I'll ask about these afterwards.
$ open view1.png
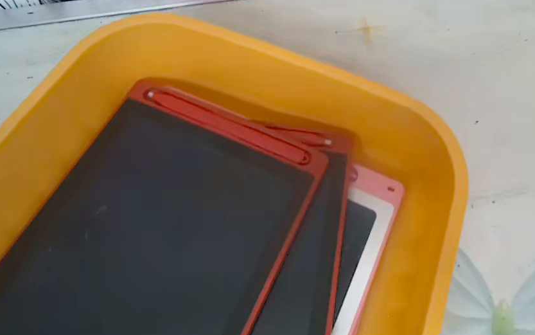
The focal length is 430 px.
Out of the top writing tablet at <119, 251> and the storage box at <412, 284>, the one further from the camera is the top writing tablet.
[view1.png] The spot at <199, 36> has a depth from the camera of 296 mm.
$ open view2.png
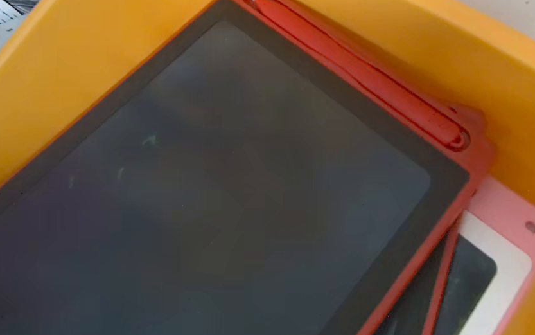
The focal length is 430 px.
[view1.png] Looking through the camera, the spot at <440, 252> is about 208 mm away.
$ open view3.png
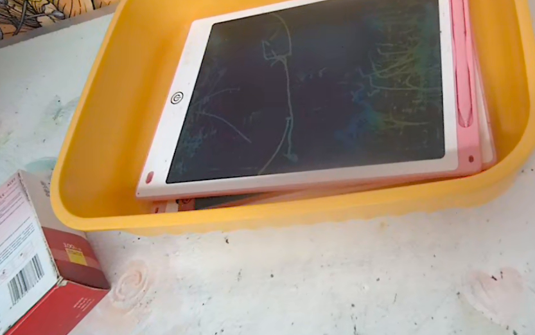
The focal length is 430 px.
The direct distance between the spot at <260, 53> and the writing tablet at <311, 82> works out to 70 mm.
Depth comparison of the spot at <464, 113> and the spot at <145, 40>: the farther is the spot at <145, 40>.
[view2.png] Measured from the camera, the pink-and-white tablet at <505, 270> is 148 mm away.
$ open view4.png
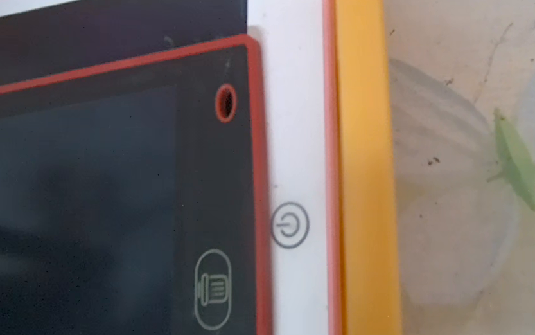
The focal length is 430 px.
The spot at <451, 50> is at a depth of 137 mm.
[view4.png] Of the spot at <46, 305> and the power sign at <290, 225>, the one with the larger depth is the spot at <46, 305>.
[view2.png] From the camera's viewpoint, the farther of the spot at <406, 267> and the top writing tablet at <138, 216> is the top writing tablet at <138, 216>.
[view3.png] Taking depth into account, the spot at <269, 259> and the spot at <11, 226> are 219 mm apart.
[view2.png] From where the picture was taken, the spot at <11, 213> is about 193 mm away.
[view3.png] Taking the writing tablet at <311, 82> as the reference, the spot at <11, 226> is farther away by 58 mm.
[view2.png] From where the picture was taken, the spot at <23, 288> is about 179 mm away.
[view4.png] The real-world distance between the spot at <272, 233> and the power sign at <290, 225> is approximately 6 mm.
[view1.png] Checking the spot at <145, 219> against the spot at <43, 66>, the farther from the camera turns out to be the spot at <43, 66>.
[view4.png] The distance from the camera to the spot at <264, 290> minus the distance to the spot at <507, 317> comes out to 27 mm.
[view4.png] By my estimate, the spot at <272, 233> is 150 mm from the camera.
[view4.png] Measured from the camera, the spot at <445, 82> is 137 mm away.
